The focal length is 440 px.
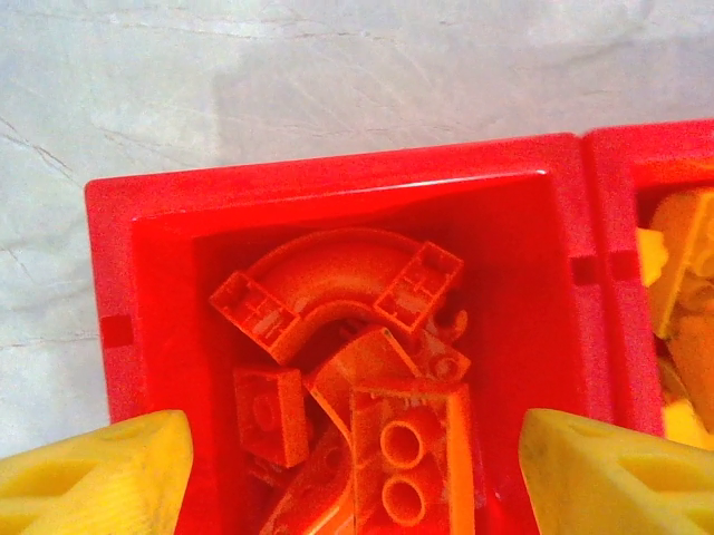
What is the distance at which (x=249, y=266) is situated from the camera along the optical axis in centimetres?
16.3

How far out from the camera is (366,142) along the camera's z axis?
0.182m

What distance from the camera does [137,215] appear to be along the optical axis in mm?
99

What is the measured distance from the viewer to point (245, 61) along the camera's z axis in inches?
7.07

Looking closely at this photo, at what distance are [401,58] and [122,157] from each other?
4.80 inches

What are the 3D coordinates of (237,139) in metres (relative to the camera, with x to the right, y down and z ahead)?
(-0.046, -0.053, 0.179)

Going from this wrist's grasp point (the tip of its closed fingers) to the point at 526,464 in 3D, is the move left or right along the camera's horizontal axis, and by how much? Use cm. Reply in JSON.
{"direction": "right", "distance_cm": 3.6}

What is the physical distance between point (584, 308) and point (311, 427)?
98 millimetres

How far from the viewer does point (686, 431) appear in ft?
0.507

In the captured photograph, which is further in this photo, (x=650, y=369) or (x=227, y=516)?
(x=227, y=516)

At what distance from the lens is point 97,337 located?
173 millimetres

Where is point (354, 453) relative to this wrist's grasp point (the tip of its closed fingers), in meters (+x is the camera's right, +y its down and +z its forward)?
(0.000, 0.020, 0.038)

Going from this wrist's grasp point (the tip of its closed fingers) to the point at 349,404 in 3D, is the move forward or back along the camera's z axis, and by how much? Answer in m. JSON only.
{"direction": "forward", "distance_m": 0.044}

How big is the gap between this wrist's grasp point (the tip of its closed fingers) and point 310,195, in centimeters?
5.5

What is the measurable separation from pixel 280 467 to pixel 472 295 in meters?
0.097

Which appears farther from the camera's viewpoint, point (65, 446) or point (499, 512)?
point (499, 512)

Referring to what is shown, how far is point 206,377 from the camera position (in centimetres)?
13.6

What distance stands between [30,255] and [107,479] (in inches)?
5.71

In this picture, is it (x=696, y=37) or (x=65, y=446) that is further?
(x=696, y=37)

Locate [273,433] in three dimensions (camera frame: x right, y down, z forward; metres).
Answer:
(-0.026, 0.056, 0.150)

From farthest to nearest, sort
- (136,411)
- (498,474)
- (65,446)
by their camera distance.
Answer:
(498,474) > (136,411) > (65,446)

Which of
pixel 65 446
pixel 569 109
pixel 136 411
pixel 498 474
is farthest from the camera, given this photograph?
pixel 569 109

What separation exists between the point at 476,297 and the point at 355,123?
0.283ft

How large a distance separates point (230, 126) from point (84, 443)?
0.448 ft

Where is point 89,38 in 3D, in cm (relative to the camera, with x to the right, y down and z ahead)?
(-10.5, -9.3, 17.5)

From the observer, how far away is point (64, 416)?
171 mm

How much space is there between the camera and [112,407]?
9.7cm
